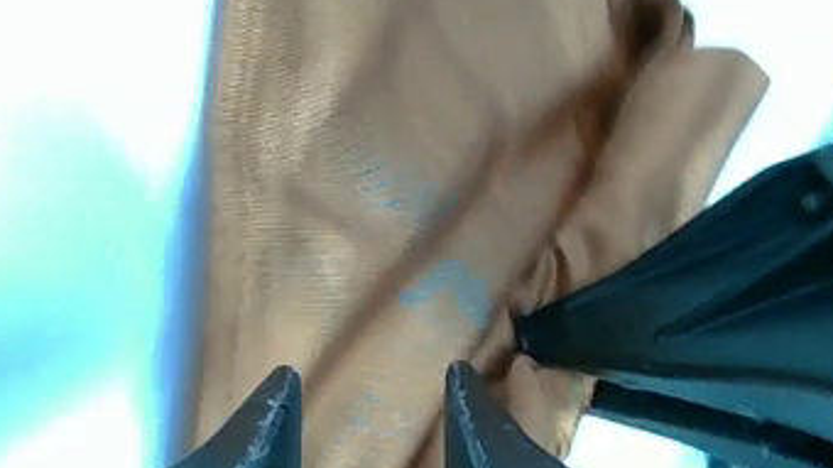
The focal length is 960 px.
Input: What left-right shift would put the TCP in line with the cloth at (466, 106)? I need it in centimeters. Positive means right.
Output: +2.4
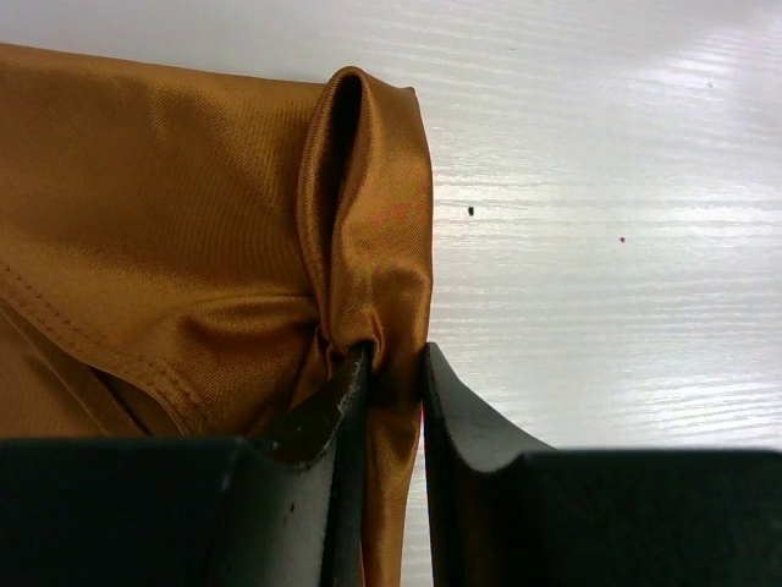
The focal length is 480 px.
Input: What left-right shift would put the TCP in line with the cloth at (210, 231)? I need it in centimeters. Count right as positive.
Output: -5.2
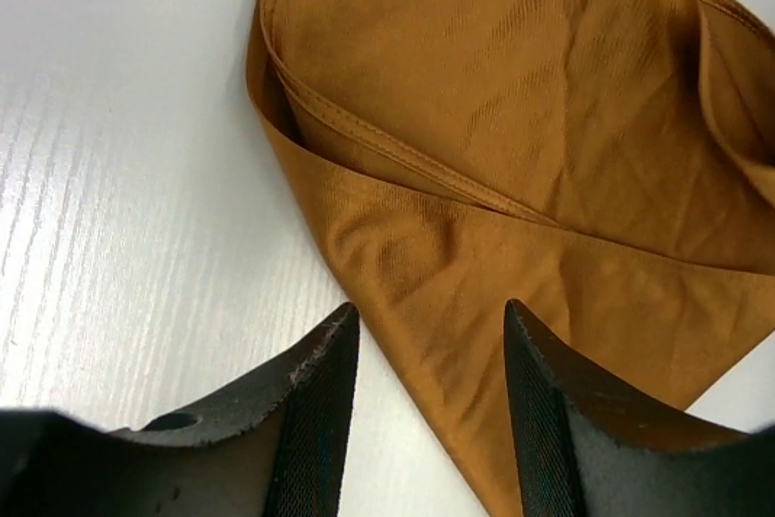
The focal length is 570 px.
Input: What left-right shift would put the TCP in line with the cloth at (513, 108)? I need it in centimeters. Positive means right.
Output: +3.9
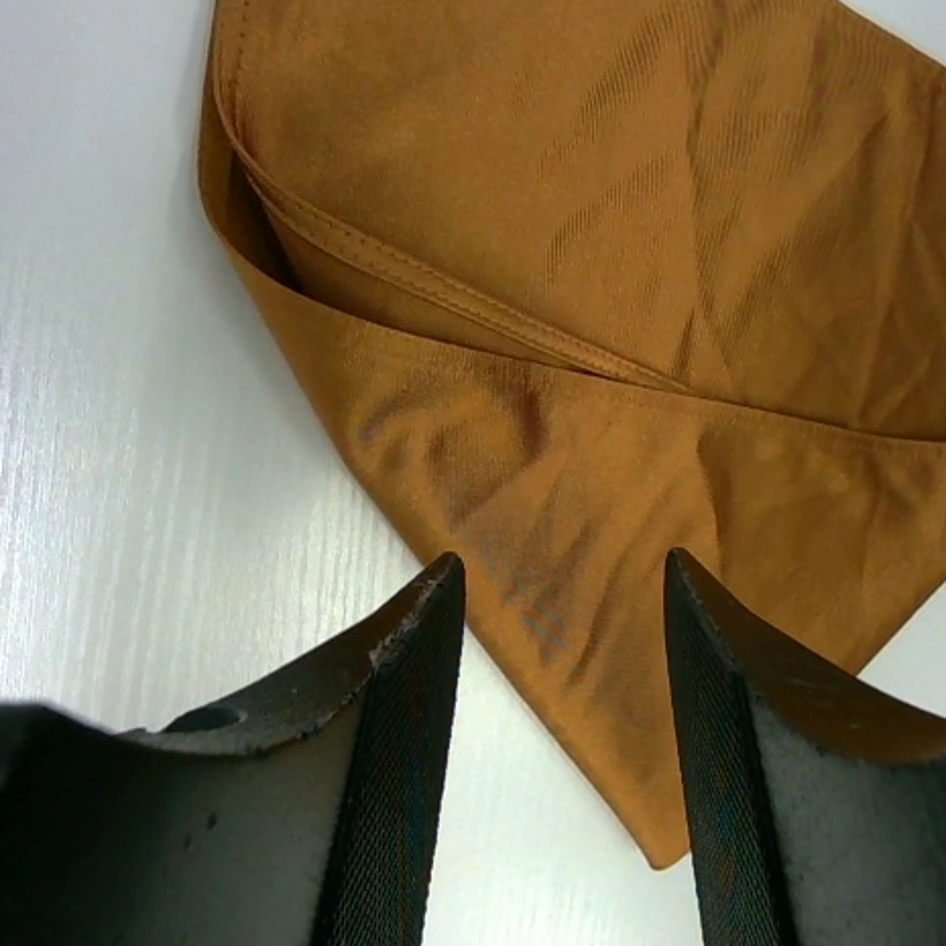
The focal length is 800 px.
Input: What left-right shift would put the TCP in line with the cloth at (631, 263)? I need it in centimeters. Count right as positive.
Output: +2.3
